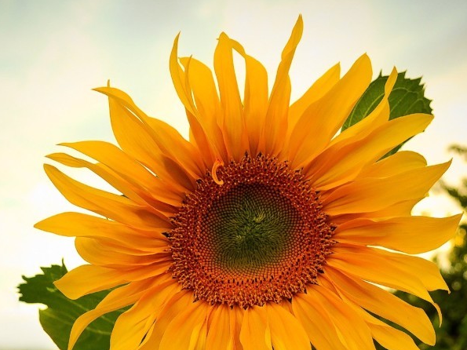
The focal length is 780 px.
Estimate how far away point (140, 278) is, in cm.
41.6
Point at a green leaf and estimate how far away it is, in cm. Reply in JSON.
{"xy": [68, 315], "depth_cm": 44.4}
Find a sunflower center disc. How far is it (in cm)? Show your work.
Pixel: (250, 234)
Edges: (172, 266), (321, 206)
Apparent size = sqrt((321 - 172)^2 + (266 - 206)^2) = 161 px
True size ≈ 9.2 cm
Distance from the camera = focal length * true size / apparent size = 780 * 9.2 / 161 = 44.6 cm
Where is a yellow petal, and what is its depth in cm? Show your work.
Pixel: (281, 96)
Edges: (269, 153), (298, 16)
Apparent size = sqrt((298 - 269)^2 + (153 - 16)^2) = 140 px
True size ≈ 7.2 cm
Distance from the camera = focal length * true size / apparent size = 780 * 7.2 / 140 = 40.1 cm
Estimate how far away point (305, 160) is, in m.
0.41
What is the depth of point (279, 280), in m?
0.44
